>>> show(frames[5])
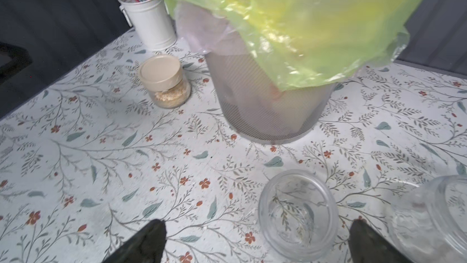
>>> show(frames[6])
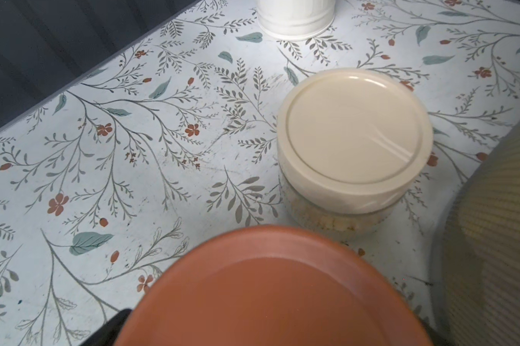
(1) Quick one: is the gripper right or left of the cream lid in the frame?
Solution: left
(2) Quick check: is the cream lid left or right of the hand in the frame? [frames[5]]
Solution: left
